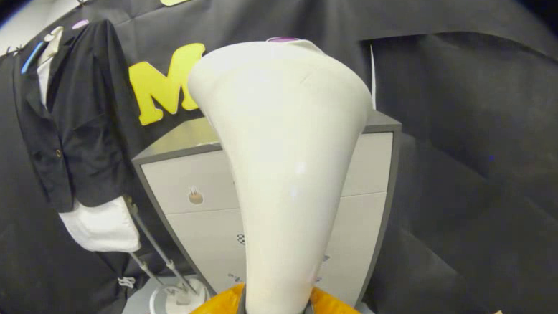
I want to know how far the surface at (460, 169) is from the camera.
approximately 49.2 centimeters
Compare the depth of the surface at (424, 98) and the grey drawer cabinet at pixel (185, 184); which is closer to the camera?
the grey drawer cabinet at pixel (185, 184)
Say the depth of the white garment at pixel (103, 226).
approximately 46.1 centimeters
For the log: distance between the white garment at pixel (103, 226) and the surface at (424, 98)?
approximately 100.6 centimeters
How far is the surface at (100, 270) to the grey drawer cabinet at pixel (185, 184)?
approximately 133.7 centimeters
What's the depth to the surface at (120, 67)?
approximately 44.9 centimeters
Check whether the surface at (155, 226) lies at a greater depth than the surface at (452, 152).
yes
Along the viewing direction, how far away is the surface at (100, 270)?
approximately 96.5 centimeters
